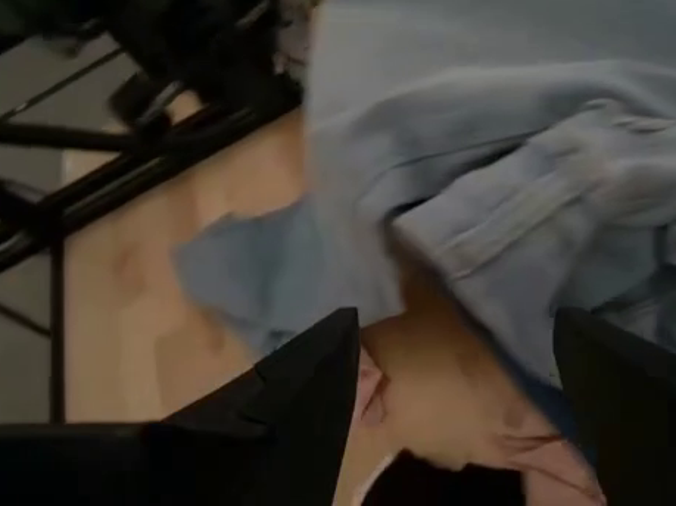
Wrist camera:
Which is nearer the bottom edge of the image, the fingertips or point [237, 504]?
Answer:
Point [237, 504] is nearer the bottom of the image than the fingertips.
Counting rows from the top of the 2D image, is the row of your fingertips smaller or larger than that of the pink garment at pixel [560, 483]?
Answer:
The row number is smaller for the fingertips.
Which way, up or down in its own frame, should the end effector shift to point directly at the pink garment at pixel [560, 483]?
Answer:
In the tool frame, pointing straight at the pink garment at pixel [560, 483] requires the gripper to move down.
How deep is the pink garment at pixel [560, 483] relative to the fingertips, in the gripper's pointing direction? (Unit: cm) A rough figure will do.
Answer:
The axial distance from the jaws to the pink garment at pixel [560, 483] is 18 centimeters.
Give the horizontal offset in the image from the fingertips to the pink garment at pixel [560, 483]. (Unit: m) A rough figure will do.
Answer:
Compared with the fingertips, the pink garment at pixel [560, 483] sits off to the side by 0.10 meters right.
